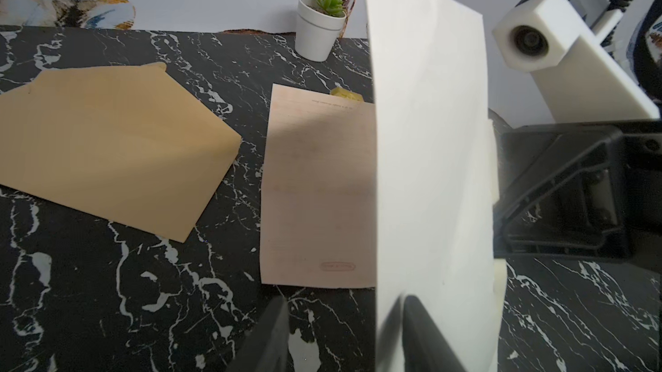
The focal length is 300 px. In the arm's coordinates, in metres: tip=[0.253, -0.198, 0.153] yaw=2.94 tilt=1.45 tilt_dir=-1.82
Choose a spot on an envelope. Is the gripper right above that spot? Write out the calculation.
Envelope: at (104, 140)
Going straight down, the gripper lands at: (347, 312)
Error right in the picture ~ -0.195 m
Error up in the picture ~ 0.184 m
Picture right, in the arm's axes = (cos(yaw), sin(yaw)) = (cos(2.94), sin(2.94)) = (-0.980, 0.200)
Picture up, in the arm's axes = (-sin(yaw), cos(yaw)) = (-0.200, -0.980)
Move = error right * picture right + error up * picture up = -0.195 * (-0.980, 0.200) + 0.184 * (-0.200, -0.980) = (0.154, -0.219) m
New position = tip + move = (0.253, -0.198) + (0.154, -0.219) = (0.407, -0.417) m
Distance to move = sqrt(0.154**2 + (-0.219)**2) = 0.268 m
Lined up (within 0.02 m)? 0.268 >= 0.02, so no
